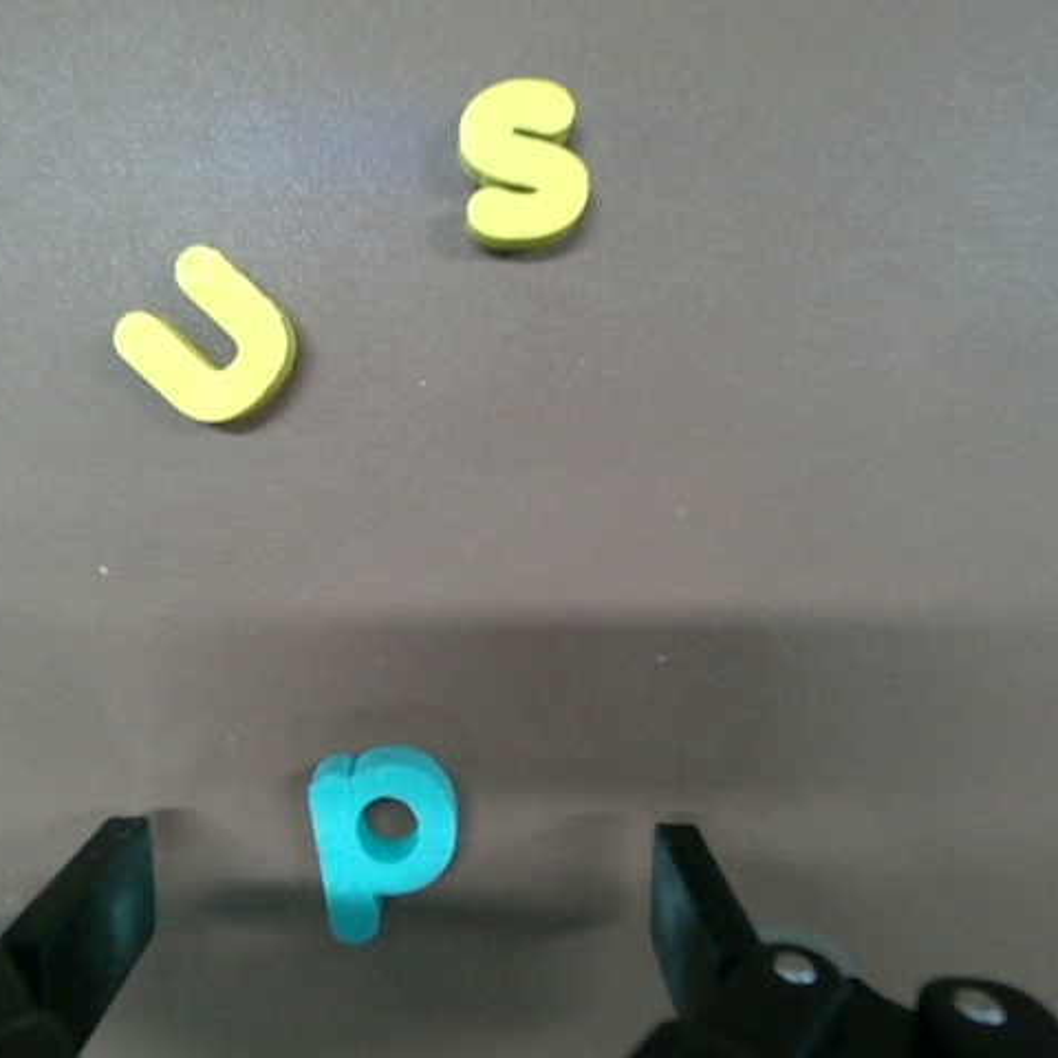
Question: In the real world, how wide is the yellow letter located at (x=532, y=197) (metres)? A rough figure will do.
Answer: I'd estimate 0.02 m.

